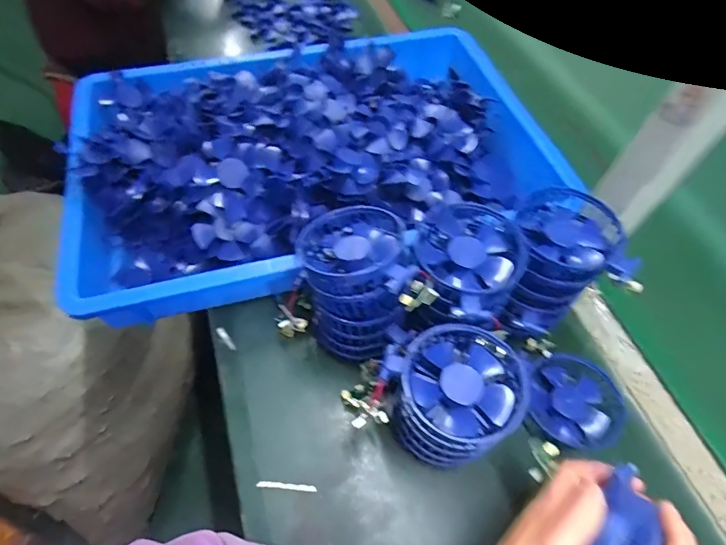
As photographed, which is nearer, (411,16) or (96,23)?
(96,23)

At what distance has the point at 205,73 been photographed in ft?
1.84

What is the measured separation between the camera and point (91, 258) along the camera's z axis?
45.0 cm

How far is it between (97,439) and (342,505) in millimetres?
629

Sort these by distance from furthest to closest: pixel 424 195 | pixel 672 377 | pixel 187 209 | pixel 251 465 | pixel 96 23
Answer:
pixel 96 23, pixel 672 377, pixel 424 195, pixel 187 209, pixel 251 465

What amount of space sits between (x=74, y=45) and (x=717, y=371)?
135.2 centimetres

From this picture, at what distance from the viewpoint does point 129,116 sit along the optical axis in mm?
541

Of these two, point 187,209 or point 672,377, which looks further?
point 672,377

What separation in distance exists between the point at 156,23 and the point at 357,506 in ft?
2.90

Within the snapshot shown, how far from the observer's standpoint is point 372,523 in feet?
1.28

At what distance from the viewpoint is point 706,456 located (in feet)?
1.41

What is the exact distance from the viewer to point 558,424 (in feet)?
1.41

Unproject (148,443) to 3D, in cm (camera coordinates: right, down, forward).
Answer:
(-43.2, 34.2, 84.3)

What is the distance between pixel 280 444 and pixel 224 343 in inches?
4.87

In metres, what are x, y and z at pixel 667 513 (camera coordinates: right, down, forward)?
(0.203, 0.161, 0.308)

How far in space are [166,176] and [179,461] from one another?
2.224 ft

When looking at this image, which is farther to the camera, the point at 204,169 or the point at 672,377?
the point at 672,377

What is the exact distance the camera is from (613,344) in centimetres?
48.4

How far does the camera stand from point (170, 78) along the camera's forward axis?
22.64 inches

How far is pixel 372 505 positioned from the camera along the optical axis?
39.6cm

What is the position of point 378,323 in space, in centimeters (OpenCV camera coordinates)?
(1.3, 4.7, 39.7)

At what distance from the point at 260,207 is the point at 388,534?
1.100 ft

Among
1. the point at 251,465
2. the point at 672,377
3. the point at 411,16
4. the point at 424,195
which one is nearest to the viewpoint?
the point at 251,465
